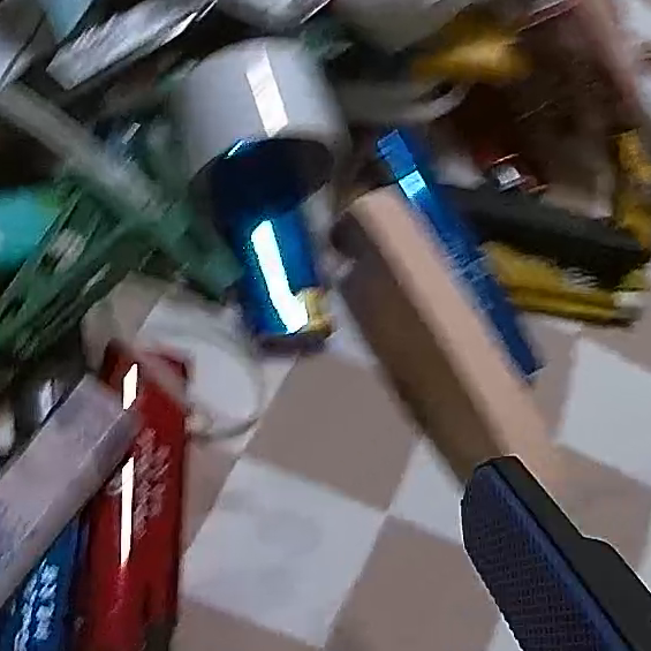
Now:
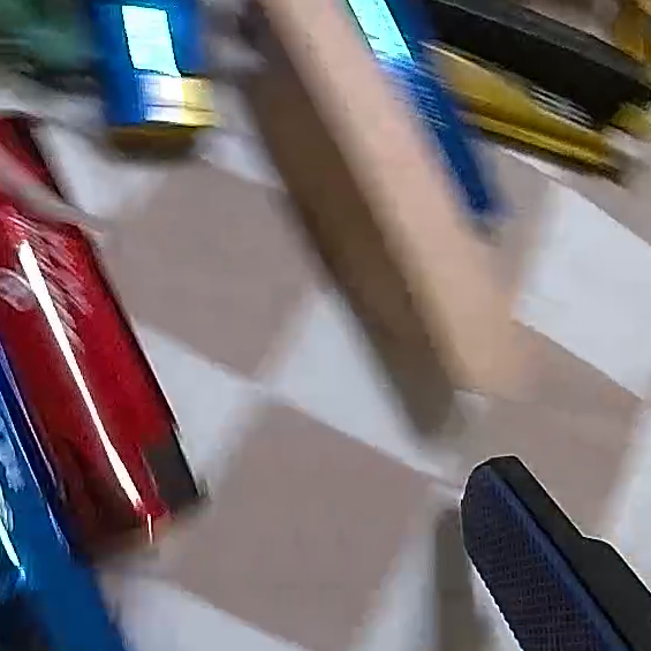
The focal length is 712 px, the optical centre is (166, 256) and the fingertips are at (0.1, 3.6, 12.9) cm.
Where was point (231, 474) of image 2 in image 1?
[364, 575]
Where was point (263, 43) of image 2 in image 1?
[359, 257]
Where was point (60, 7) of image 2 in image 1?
[210, 240]
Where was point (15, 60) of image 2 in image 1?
[177, 278]
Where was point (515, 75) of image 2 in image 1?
[544, 258]
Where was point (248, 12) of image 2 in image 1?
[341, 231]
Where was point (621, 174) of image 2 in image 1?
[628, 322]
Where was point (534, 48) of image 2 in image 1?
[556, 240]
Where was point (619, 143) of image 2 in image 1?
[625, 298]
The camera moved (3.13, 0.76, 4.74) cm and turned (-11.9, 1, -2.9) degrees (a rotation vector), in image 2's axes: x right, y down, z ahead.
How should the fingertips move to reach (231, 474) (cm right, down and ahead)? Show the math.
In image 1: (364, 575)
Lens distortion: too large to triangulate
Estimated depth ≈ 11.8 cm
Right of the camera = (x - centre x) × depth / focal length = (231 - 166) × 11.8 / 712 = 1.1 cm
Down from the camera = (y - centre y) × depth / focal length = (474 - 256) × 11.8 / 712 = 3.6 cm
From the fingertips = (right, down, depth) - fingertips = (1.1, 3.6, 11.8) - (0.1, 3.6, 12.9) = (1.0, 0.0, -1.1) cm
Between the fingers? yes
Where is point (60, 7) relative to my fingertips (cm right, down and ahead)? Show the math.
In image 1: (210, 240)
Lens distortion: significant, but it mostly cancels in the depth
With the camera's turn undone = (210, 240) rotated by (11.9, -1, 2.9) degrees = (203, 91)
Shift in x = 203 - 60 = 143 px
Pixels from centre = 203 - 166 = 37 px
Depth = (focal length × move right - pixels from centre × move ahead) / shift = (712 × 3.13 - 37 × 4.74) / 143 = (2228.56 - 175.38) / 143 = 2053.18 / 143 = 14.4 cm
Right of the camera ≈ -2.3 cm
Down from the camera ≈ -5.3 cm
From the fingertips = (right, down, depth) - fingertips = (-2.3, -5.3, 14.4) - (0.1, 3.6, 12.9) = (-2.4, -8.9, 1.5) cm
Between the fingers? no
